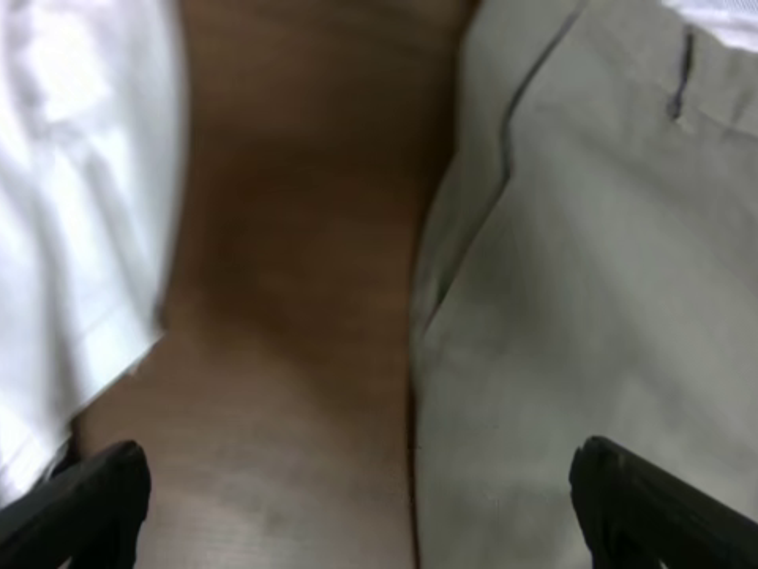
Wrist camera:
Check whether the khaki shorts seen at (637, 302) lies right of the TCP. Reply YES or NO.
YES.
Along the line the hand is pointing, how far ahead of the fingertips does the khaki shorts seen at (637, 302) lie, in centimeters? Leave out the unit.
11.7
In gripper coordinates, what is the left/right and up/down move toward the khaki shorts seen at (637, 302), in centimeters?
right 11.4 and down 2.7
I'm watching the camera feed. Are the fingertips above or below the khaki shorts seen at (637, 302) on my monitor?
Below.
